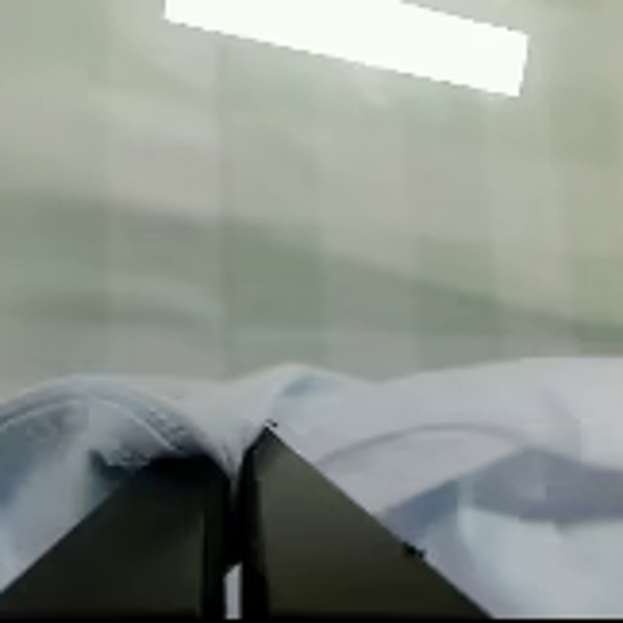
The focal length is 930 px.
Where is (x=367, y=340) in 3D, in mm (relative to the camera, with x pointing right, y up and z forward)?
(19, -10, 319)

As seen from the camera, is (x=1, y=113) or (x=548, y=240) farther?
(x=548, y=240)

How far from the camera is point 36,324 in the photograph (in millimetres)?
261

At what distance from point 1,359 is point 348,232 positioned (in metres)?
0.129

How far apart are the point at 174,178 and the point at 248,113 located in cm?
3.8

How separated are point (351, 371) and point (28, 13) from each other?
6.08 inches

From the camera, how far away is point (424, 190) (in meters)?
0.346

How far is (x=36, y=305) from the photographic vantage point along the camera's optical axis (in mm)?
262

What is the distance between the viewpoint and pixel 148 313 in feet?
0.917

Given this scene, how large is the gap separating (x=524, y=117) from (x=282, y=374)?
161 mm

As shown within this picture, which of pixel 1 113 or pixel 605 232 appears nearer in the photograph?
pixel 1 113

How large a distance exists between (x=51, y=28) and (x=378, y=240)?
131 mm

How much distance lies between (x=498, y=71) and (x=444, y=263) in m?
0.092

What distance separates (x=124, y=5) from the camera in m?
0.298

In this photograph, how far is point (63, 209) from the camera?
0.272m

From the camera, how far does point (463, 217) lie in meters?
0.354

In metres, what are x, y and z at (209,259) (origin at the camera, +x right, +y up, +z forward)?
(-0.033, 0.017, 0.294)

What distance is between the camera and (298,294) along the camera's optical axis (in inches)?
12.16

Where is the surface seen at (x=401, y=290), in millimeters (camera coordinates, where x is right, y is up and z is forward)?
(32, 8, 331)

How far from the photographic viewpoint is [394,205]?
1.107ft
